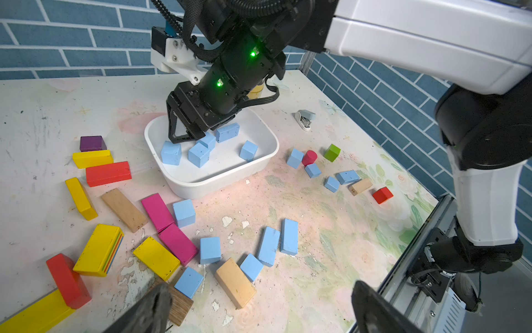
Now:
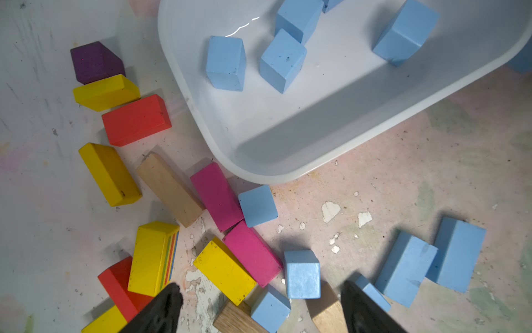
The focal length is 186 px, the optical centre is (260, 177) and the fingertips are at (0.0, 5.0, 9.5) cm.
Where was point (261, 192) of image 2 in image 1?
[187, 202]
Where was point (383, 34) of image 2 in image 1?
[241, 150]
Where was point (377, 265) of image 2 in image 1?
[255, 248]
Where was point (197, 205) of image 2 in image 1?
[143, 216]
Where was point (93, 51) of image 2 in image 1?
[96, 138]
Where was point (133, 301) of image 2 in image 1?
[75, 280]
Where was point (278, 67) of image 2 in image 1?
[196, 154]
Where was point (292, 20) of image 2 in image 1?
[203, 140]
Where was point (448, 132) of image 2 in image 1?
[275, 187]
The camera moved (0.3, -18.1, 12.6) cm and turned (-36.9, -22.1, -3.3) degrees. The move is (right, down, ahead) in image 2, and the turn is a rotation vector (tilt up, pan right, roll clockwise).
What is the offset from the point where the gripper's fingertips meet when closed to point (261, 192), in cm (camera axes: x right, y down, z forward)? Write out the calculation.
Same point in image 1: (187, 202)
Lens distortion: small
Without the rotation = (187, 202) rotated by (36.9, 22.1, 3.3) degrees = (263, 72)
Shift in y = 72 - 192 = -120 px
Pixels from centre = 72 - 177 = -105 px
Depth = (focal length * move down - pixels from centre * move ahead) / shift = (186 * (-18.1) - (-105) * 12.6) / (-120) = (-3366.6 - (-1323)) / (-120) = -2043.6 / (-120) = 17.0 cm
Right of the camera = (x - centre x) * depth / focal length = (261 - 260) * 17.0 / 186 = 0.1 cm
Down from the camera = (y - centre y) * depth / focal length = (192 - 177) * 17.0 / 186 = 1.4 cm
Offset = (right, down, depth) - fingertips = (0.1, 1.4, 17.0) - (0.0, 5.0, 9.5) = (0.1, -3.6, 7.5) cm
Would the fingertips close on that exact spot? no
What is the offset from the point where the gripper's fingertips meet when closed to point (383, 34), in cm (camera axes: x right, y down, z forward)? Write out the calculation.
Same point in image 1: (241, 150)
Lens distortion: small
Without the rotation = (241, 150) rotated by (36.9, 22.1, 3.3) degrees = (332, -17)
Shift in x = 332 - 383 = -51 px
Pixels from centre = 332 - 260 = 72 px
Depth = (focal length * move right - pixels from centre * move ahead) / shift = (186 * 0.3 - 72 * 12.6) / (-51) = (55.8 - 907.2) / (-51) = -851.4 / (-51) = 16.7 cm
Right of the camera: about 11.1 cm
Down from the camera: about -12.1 cm
Offset = (right, down, depth) - fingertips = (11.1, -12.1, 16.7) - (0.0, 5.0, 9.5) = (11.1, -17.1, 7.2) cm
Would the fingertips close on that exact spot? no
